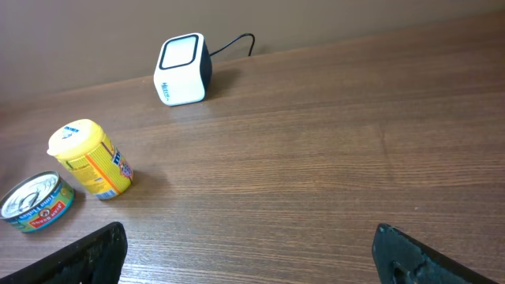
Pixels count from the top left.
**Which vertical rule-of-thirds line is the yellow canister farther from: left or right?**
right

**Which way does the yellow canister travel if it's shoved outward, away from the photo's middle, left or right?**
left

